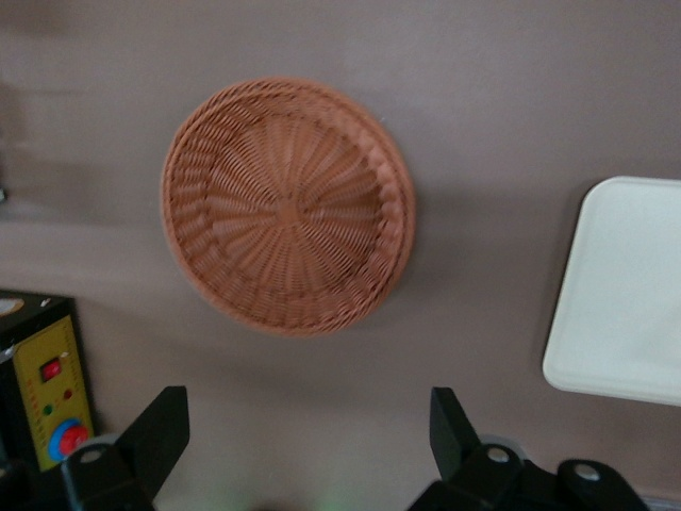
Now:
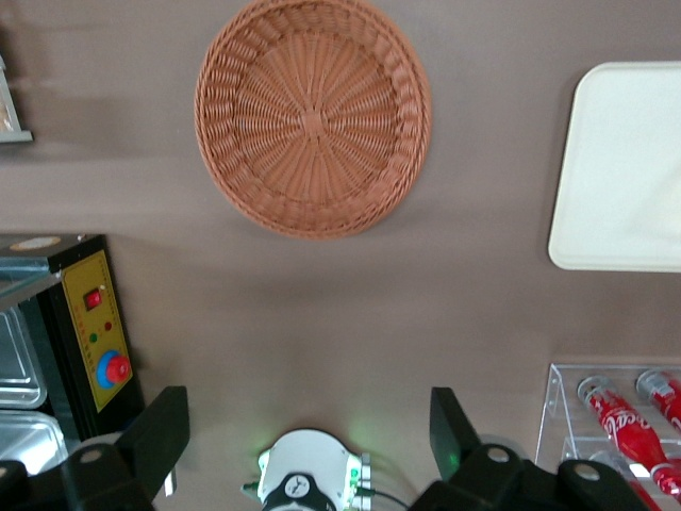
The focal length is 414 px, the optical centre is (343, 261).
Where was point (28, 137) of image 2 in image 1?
[1, 196]
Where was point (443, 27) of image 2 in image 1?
[436, 121]
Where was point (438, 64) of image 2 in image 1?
[430, 159]
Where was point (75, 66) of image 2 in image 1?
[49, 130]
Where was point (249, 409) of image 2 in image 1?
[213, 485]
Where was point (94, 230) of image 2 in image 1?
[62, 292]
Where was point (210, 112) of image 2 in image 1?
[177, 193]
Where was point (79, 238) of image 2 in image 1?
[42, 305]
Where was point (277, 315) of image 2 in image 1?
[245, 397]
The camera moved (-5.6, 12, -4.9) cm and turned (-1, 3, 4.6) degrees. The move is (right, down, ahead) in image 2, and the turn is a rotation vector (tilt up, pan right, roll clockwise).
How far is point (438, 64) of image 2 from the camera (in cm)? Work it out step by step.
In image 1: (430, 159)
Lens distortion: small
Corrected for the turn = (430, 159) rotated by (1, -3, -4.6) degrees = (399, 147)
Shift in y = 147 - 64 = 83 px
Pixels from centre = 147 - 261 = -114 px
Depth = (focal length * move down - pixels from centre * move ahead) / shift = (414 * 12 - (-114) * (-4.9)) / 83 = (4968 - 558.6) / 83 = 4409.4 / 83 = 53.1 cm
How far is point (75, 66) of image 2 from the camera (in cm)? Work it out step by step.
In image 1: (49, 130)
Lens distortion: small
Corrected for the turn = (49, 130) rotated by (1, -3, -4.6) degrees = (3, 143)
Shift in y = 143 - 66 = 77 px
Pixels from centre = 143 - 261 = -118 px
Depth = (focal length * move down - pixels from centre * move ahead) / shift = (414 * 12 - (-118) * (-4.9)) / 77 = (4968 - 578.2) / 77 = 4389.8 / 77 = 57.0 cm
